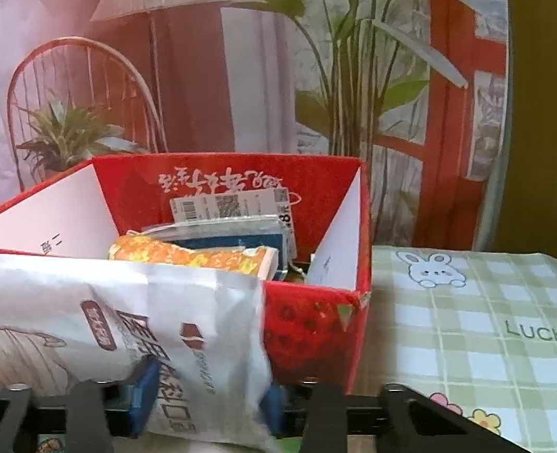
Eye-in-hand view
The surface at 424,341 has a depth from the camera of 12.9 in.
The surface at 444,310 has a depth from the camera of 14.6 in.
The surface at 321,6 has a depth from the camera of 18.7 in.
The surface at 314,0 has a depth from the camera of 18.7 in.
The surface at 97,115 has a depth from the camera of 23.9 in.
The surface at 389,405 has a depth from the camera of 3.2 in.
